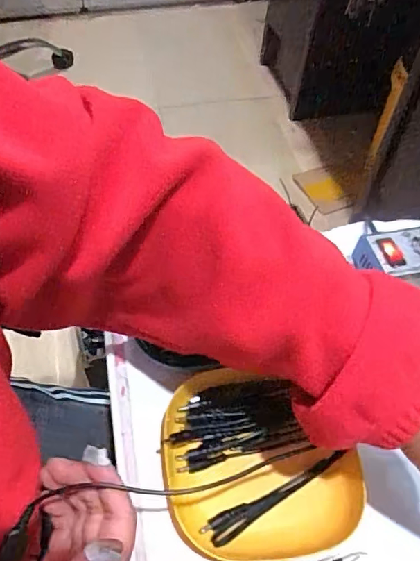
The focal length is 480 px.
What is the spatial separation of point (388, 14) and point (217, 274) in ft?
3.531

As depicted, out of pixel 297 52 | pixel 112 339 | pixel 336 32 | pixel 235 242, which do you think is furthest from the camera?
pixel 297 52

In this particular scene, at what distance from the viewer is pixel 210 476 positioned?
371 mm

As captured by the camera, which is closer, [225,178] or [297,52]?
[225,178]

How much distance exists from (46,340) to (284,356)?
67.4cm

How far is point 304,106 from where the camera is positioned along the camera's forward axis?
57.29 inches

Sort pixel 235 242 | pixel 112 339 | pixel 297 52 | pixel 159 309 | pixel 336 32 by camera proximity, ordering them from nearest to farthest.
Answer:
pixel 235 242, pixel 159 309, pixel 112 339, pixel 336 32, pixel 297 52

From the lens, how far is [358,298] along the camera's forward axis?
286mm

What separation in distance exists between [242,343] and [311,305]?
48 millimetres

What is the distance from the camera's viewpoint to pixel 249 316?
0.947 feet

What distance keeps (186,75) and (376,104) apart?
23.72 inches

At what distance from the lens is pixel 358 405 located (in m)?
0.273

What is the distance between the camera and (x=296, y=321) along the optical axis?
278 millimetres

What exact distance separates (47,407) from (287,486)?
26.2 centimetres

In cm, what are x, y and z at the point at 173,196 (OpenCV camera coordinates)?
(-2.1, -4.7, 27.1)

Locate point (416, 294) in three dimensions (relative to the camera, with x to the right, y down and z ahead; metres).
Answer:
(0.125, 0.008, 0.301)

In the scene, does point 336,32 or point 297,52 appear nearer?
point 336,32

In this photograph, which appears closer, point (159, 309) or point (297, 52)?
point (159, 309)

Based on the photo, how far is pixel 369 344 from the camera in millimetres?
274

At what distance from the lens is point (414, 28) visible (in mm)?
1101

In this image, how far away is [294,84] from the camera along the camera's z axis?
1.439 meters

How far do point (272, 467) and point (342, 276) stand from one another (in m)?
0.173

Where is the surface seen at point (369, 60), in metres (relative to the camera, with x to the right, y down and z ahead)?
(0.401, -0.552, 1.260)
